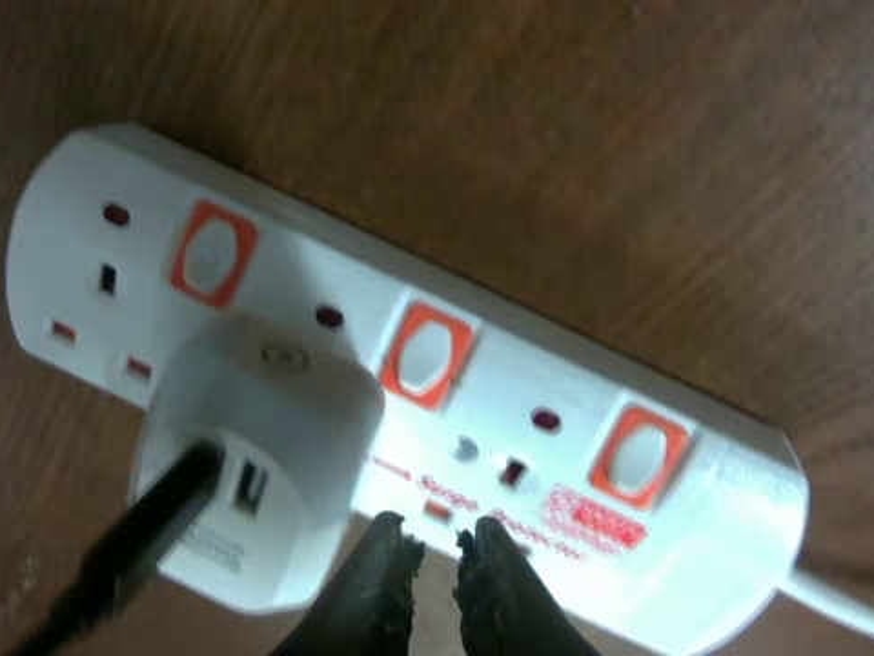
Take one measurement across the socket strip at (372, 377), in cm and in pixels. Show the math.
Physical size ~ 20.4 cm
Endpoints: (16, 208), (787, 575)
Size in the image = sqrt((787 - 16)**2 + (575 - 208)**2) = 854 px
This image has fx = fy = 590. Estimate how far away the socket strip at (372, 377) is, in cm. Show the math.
Distance = focal length * physical size / size in the image = 590 * 20.4 / 854 = 14.1 cm
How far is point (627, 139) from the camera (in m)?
0.131
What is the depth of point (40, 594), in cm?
26.3
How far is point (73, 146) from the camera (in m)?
0.135
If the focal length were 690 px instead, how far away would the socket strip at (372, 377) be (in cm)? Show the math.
Distance = focal length * physical size / size in the image = 690 * 20.4 / 854 = 16.5 cm
